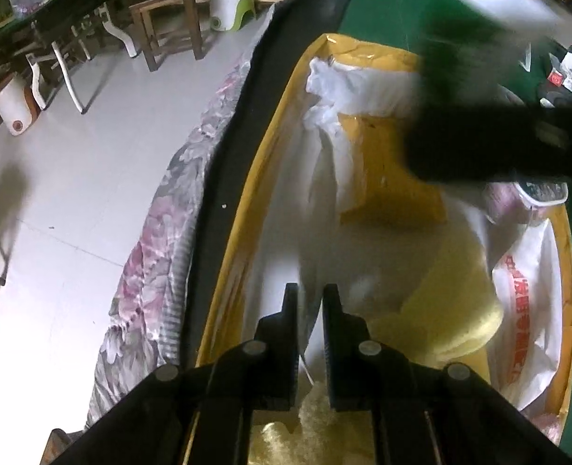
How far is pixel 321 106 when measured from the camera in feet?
0.560

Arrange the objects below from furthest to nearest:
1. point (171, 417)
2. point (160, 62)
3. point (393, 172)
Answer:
1. point (160, 62)
2. point (393, 172)
3. point (171, 417)

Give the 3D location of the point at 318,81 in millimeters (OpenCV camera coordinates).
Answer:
(18, -91, 157)

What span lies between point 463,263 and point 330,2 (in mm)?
369

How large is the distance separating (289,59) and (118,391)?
0.273 metres

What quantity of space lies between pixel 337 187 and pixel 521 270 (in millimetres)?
114

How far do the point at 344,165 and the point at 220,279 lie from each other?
10.2 centimetres

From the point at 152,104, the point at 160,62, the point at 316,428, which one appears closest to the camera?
the point at 316,428

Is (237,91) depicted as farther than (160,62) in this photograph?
No

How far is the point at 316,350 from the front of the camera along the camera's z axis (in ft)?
0.402

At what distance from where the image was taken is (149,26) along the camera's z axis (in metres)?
1.239

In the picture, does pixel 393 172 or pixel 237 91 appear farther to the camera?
pixel 237 91

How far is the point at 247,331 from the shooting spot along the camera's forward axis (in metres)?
0.128

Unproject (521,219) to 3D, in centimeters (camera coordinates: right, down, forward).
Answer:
(12.7, -0.5, 11.8)

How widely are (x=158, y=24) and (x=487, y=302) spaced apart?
233.4 cm

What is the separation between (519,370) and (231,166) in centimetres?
19.2

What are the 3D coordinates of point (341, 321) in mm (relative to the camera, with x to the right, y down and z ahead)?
(19, 31, 95)

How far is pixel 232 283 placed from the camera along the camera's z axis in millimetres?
108

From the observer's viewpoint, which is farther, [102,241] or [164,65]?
[164,65]

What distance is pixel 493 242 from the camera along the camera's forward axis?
133 millimetres

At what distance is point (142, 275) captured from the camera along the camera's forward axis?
0.141 meters

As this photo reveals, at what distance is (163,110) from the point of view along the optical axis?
1249 mm

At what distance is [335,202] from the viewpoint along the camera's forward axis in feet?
0.513
